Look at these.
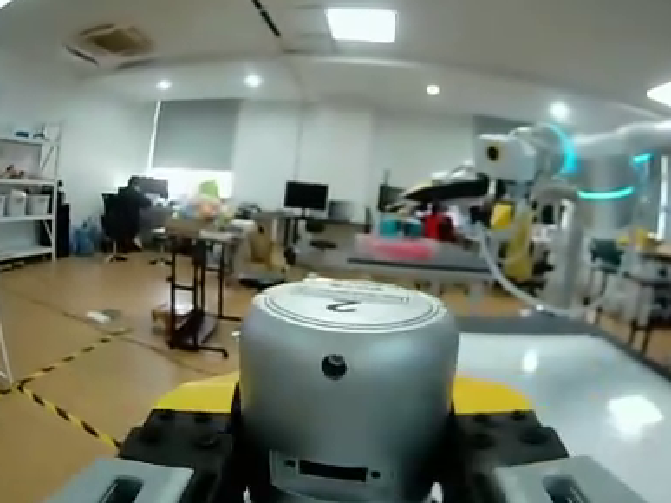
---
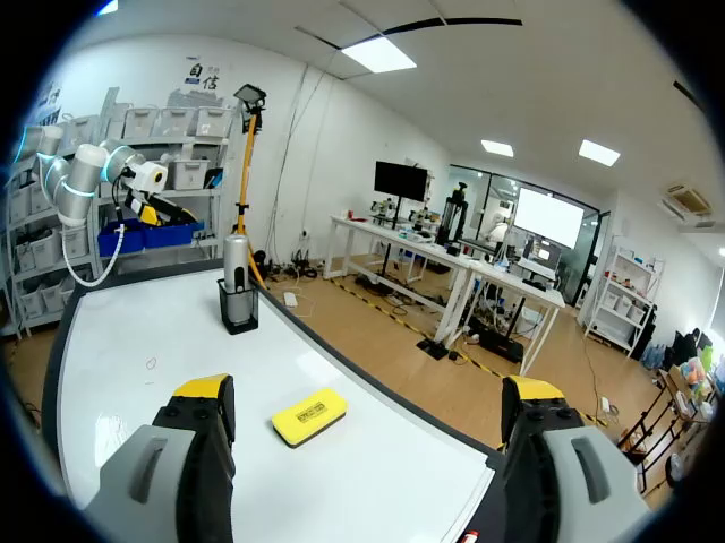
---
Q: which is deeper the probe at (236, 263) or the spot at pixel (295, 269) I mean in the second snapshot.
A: the spot at pixel (295, 269)
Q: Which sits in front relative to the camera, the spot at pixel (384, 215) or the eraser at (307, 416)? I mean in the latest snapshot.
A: the eraser at (307, 416)
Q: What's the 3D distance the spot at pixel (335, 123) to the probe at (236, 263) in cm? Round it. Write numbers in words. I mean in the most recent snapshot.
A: three hundred one centimetres
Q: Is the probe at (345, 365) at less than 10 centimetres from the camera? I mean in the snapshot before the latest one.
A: yes
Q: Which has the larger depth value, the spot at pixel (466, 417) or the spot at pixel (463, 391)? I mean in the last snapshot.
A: the spot at pixel (463, 391)
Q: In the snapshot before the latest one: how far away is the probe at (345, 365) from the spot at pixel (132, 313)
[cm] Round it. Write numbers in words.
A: three hundred centimetres
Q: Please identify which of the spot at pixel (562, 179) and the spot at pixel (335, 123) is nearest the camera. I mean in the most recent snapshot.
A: the spot at pixel (335, 123)
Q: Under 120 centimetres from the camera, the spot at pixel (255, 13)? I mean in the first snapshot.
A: no
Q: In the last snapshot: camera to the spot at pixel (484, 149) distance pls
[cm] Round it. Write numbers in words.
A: four hundred six centimetres
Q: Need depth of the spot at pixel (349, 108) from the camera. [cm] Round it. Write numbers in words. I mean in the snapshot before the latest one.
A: four hundred sixty-one centimetres
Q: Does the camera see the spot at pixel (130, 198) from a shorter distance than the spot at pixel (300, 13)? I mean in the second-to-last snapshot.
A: no
